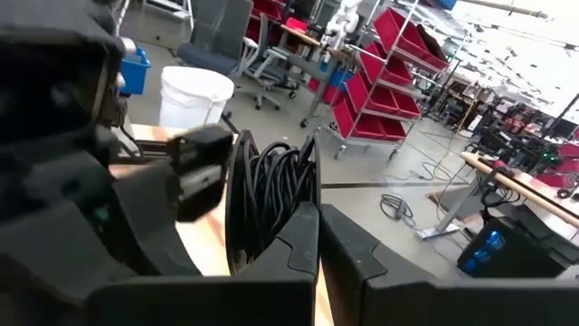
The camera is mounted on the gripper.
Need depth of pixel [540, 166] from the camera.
2524 millimetres
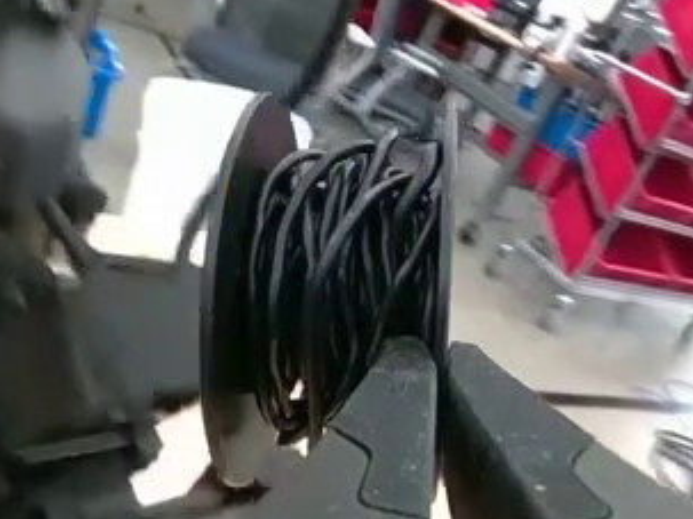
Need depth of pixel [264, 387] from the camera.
134 millimetres
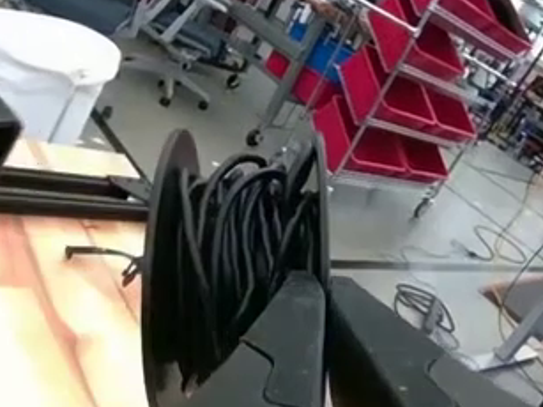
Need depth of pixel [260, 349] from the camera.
73 millimetres
